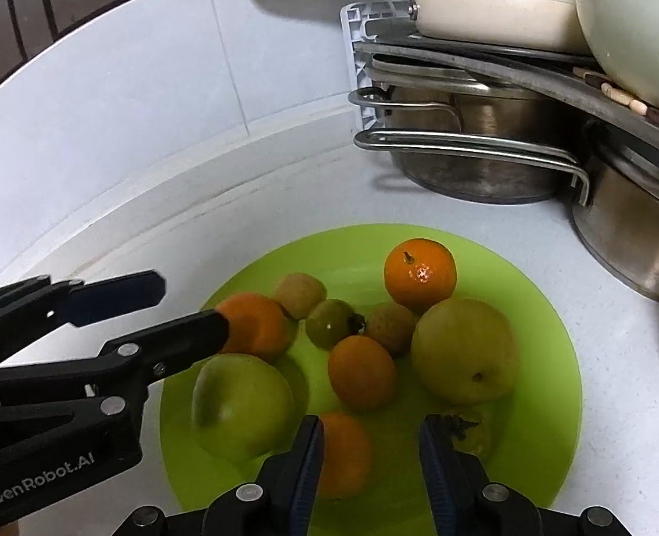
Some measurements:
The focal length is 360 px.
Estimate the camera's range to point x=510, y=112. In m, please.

0.216 meters

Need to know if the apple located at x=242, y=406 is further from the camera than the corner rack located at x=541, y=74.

no

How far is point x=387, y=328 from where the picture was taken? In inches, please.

6.7 inches

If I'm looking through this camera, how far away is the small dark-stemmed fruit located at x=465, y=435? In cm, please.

11.9 centimeters

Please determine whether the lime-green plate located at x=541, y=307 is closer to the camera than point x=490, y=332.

no

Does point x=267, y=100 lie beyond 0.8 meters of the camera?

no

